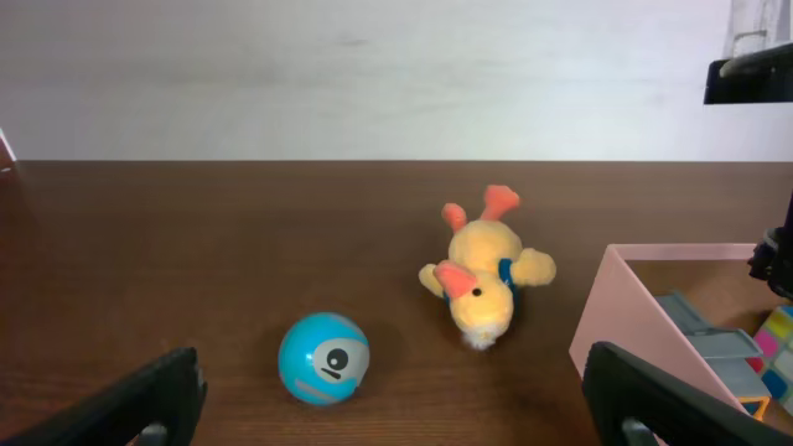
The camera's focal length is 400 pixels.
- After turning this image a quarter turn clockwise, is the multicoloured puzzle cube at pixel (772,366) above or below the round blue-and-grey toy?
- Below.
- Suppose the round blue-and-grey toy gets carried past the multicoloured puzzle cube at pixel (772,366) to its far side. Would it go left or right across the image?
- Right.
